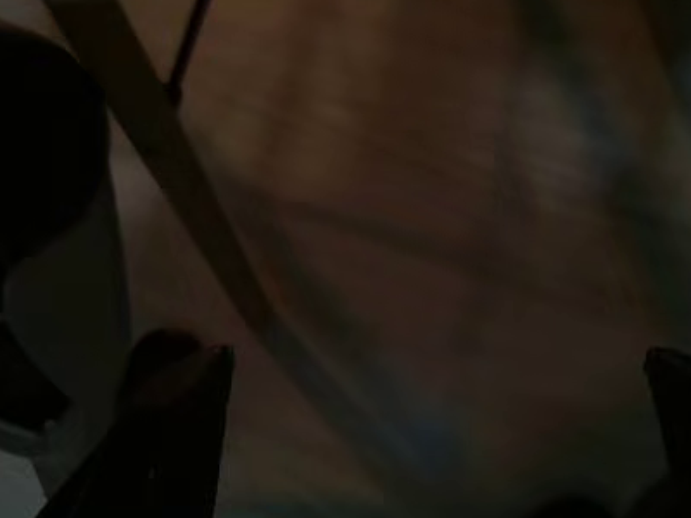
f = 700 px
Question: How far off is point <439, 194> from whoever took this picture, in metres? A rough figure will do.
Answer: 0.52 m

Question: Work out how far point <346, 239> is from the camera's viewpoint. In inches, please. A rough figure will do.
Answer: 21 in

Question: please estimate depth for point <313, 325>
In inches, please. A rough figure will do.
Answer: 21 in

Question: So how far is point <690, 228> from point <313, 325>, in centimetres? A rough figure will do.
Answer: 28 cm

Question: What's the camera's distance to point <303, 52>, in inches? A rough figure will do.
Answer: 22 in

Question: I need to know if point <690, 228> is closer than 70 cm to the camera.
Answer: yes

